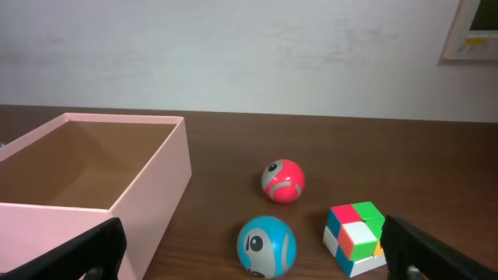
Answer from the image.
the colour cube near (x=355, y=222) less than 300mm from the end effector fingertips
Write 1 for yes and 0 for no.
1
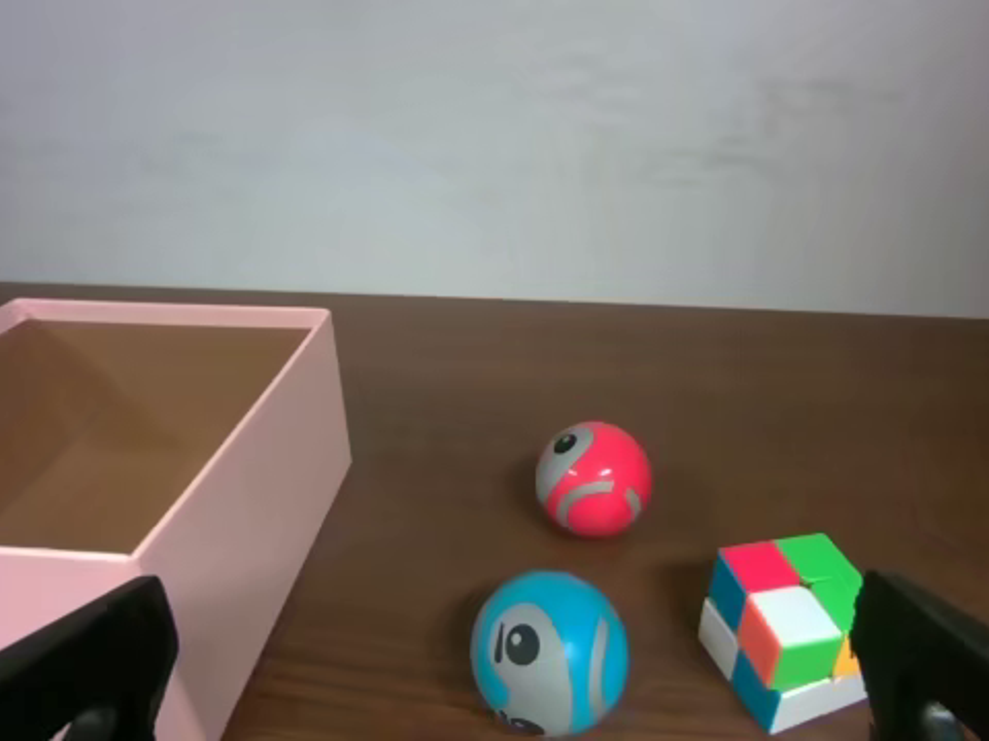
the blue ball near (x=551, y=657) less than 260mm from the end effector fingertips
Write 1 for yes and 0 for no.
1
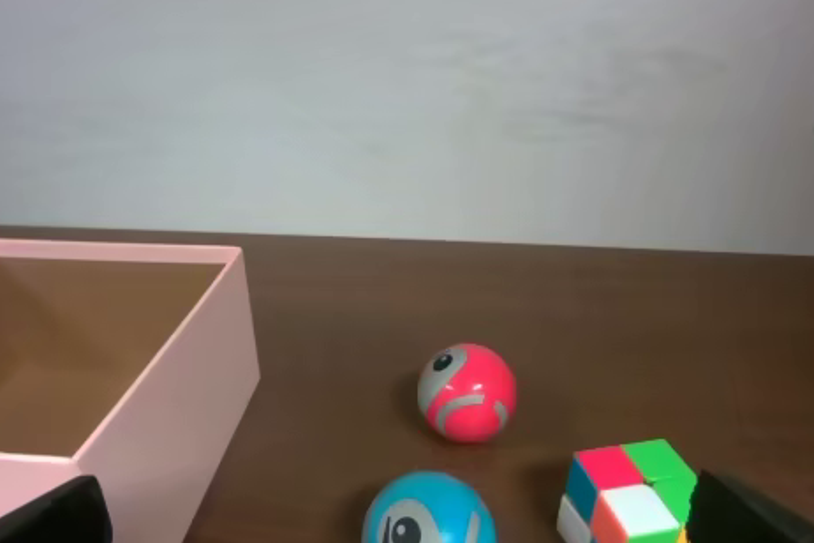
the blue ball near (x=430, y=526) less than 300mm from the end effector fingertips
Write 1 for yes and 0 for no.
1
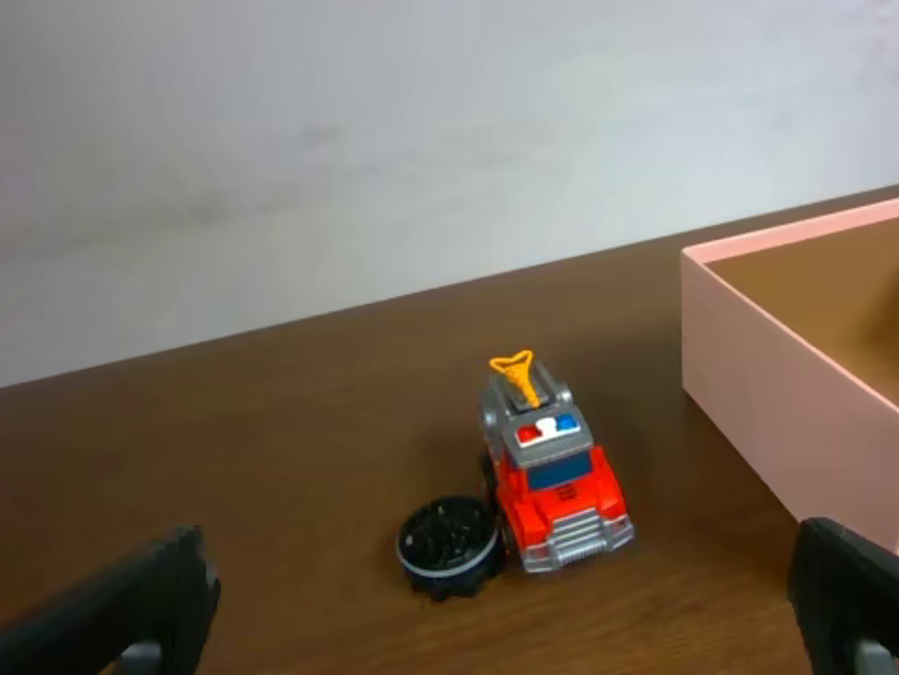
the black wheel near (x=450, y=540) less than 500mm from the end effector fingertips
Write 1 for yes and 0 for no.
1
